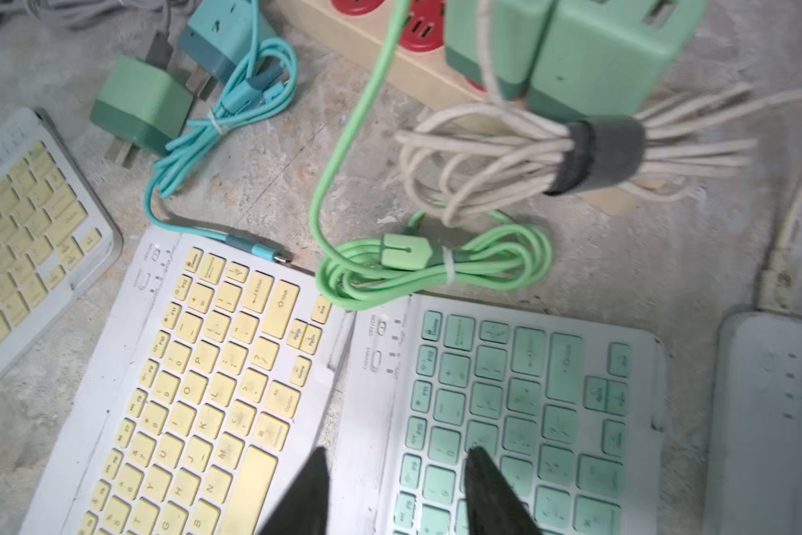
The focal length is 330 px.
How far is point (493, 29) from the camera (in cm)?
13.0
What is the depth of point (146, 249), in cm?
20.7
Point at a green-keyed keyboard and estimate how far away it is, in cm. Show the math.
Pixel: (531, 386)
Edge pixels: (390, 434), (660, 439)
Apparent span = √((660 - 390)² + (439 - 434)²) = 270 px
Actual span ≈ 12.4 cm
Distance = focal length × actual span / apparent span = 330 × 12.4 / 270 = 15.2 cm
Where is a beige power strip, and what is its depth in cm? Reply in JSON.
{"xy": [421, 73], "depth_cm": 17.9}
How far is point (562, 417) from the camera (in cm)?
15.4
